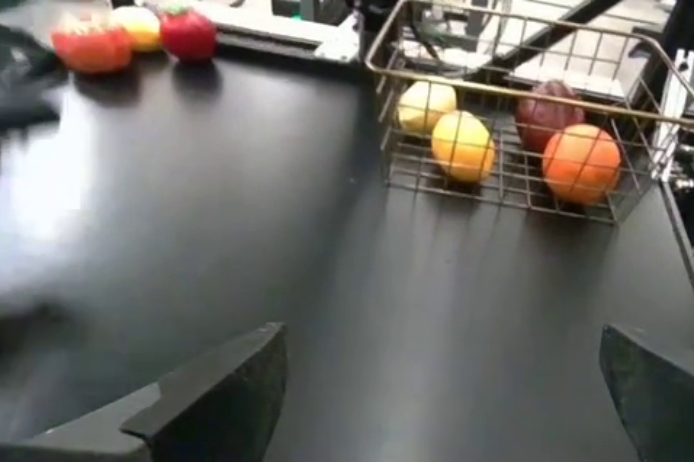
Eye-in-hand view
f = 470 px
how far do my fingers have to go to hit the orange-yellow fruit located at <581, 153>, each way
[centimeters] Return JSON. Count right and down and forward as positive.
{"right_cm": 14.8, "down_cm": -0.6, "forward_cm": 34.6}
Where does the yellow fruit located at <460, 143> sit, left or right, with respect to the gripper? Return JSON.
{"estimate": "right"}
Please estimate how far the yellow fruit located at <460, 143> lies ahead of the gripper tips along its pointing axis. [centimeters] Return JSON.
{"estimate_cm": 35.8}
In the robot's wrist image, does the tool tip move up or down to aim at the yellow fruit located at <460, 143>? Return JSON.
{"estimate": "up"}
